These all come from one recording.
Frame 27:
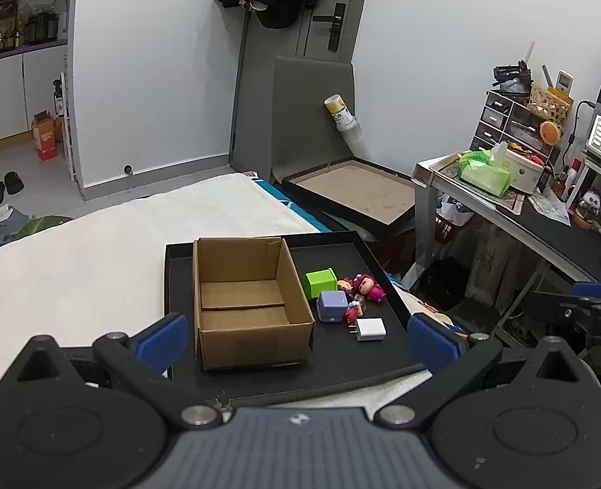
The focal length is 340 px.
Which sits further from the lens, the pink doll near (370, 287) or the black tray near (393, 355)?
The pink doll.
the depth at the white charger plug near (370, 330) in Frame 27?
22.3 inches.
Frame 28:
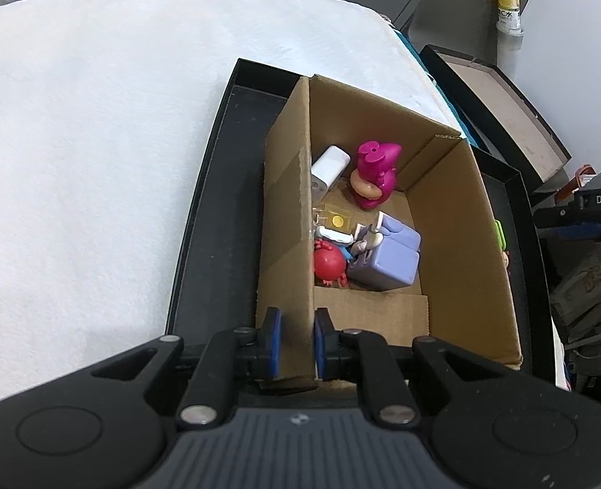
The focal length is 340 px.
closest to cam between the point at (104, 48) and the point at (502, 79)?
The point at (104, 48).
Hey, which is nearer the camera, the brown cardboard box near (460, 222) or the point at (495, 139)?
The brown cardboard box near (460, 222).
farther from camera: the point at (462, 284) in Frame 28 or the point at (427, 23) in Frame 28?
The point at (427, 23) in Frame 28.
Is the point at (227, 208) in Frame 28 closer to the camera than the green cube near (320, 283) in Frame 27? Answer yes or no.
Yes.
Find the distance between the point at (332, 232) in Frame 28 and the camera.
9.8 inches.
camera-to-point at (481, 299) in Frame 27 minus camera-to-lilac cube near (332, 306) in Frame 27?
13.5 inches.
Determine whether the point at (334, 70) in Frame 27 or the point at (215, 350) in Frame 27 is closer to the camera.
The point at (215, 350) in Frame 27.
